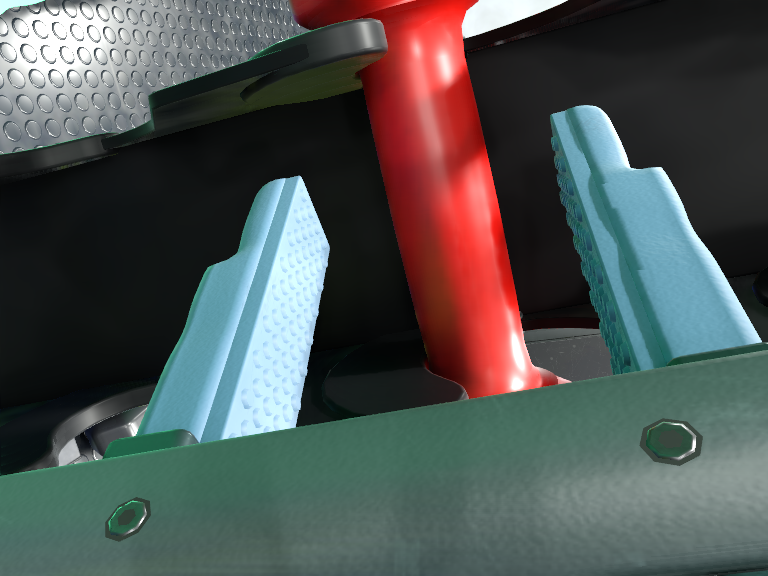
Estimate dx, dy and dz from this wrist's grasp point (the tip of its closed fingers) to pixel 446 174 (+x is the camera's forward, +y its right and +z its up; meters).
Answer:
(0.017, 0.005, 0.005)

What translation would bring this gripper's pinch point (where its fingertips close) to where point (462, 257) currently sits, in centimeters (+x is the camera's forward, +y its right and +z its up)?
(2.1, 0.9, -1.5)

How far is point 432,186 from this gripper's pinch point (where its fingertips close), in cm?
1.8

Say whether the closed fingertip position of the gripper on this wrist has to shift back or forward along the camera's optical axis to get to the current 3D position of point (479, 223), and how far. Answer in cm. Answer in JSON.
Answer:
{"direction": "forward", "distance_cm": 2.1}

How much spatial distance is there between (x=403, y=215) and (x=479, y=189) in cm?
2.0

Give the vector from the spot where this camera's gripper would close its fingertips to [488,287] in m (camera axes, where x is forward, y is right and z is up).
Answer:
(0.024, 0.016, -0.022)

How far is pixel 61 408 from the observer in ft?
0.754

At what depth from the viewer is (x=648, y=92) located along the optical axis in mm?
191

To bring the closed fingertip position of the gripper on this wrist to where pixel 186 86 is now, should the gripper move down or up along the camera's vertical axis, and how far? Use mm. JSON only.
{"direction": "up", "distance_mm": 21}

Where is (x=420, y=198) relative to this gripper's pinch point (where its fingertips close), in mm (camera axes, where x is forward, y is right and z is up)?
(19, -1, 0)

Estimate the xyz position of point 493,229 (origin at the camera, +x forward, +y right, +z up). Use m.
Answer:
(0.175, 0.027, 0.015)

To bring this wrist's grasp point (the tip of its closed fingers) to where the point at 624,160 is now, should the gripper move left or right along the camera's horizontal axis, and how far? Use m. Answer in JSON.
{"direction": "right", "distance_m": 0.031}

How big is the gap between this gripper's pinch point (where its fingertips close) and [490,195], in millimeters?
29

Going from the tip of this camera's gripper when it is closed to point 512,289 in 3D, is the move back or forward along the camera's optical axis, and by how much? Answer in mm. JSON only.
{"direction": "forward", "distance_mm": 30}

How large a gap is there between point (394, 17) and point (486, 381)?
9.1cm

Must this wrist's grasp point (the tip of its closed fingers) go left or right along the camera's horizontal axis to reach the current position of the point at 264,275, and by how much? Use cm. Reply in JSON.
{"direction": "left", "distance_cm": 3.1}

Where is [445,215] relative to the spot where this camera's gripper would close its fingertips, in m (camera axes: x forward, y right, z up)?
(0.019, 0.005, -0.005)

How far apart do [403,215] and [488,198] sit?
0.071 feet

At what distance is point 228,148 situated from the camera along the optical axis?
21.8cm

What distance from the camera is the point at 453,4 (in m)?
0.162
